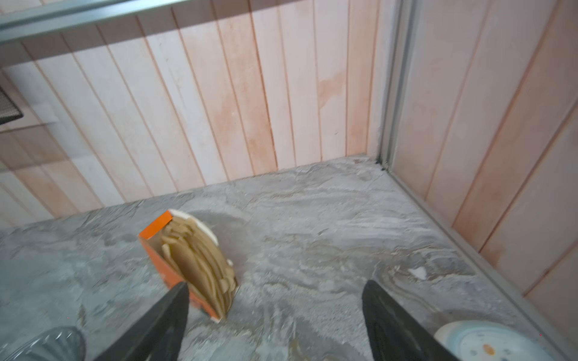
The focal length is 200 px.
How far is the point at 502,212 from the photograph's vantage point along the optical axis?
291 millimetres

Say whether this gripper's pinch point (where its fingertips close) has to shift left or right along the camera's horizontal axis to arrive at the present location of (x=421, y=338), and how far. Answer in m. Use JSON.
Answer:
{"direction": "right", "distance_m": 0.046}

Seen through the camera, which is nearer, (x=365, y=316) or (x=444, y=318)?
(x=365, y=316)

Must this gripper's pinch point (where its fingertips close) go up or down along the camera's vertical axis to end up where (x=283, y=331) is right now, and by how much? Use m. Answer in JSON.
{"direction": "down", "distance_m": 0.136}

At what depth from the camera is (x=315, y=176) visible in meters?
0.50

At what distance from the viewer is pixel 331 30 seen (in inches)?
15.91

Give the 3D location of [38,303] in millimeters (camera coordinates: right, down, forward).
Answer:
(-421, 211, 357)

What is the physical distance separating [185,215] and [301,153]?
32.5 centimetres

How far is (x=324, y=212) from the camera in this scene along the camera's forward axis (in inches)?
15.92

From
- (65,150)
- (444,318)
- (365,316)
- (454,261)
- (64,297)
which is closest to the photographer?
(365,316)

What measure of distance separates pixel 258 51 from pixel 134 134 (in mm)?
336

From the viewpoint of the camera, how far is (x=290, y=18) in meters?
0.39

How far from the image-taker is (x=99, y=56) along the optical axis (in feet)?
1.29

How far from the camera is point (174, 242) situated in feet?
0.89

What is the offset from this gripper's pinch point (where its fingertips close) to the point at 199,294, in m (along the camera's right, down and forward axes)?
(-0.096, 0.092, 0.166)

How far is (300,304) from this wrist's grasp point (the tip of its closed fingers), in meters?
0.22

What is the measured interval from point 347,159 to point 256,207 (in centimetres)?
27.1

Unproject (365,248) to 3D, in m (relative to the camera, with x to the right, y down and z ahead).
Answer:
(0.146, 0.109, 0.327)

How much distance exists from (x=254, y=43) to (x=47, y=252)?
63.4 centimetres

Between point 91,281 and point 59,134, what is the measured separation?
0.32m

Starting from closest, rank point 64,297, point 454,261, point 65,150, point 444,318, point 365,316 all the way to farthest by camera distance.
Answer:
point 365,316 → point 444,318 → point 454,261 → point 64,297 → point 65,150

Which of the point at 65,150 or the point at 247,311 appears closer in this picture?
the point at 247,311

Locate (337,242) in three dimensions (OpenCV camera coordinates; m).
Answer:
(0.106, 0.105, 0.346)

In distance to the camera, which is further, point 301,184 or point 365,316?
point 301,184

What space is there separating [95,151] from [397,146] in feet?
2.39

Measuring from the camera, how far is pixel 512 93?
0.26 metres

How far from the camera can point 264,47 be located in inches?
16.13
